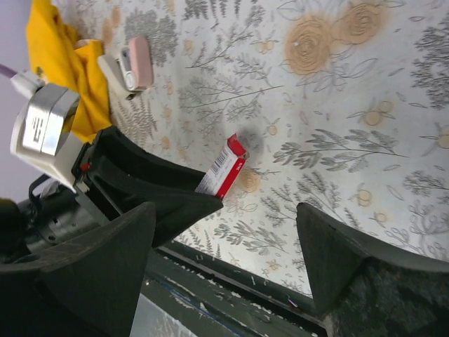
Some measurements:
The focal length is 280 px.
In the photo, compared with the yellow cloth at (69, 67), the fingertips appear lower.
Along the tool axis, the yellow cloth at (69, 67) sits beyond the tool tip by 34 cm.
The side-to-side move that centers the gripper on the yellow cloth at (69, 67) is 26 cm to the left.
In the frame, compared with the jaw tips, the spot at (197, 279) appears lower.
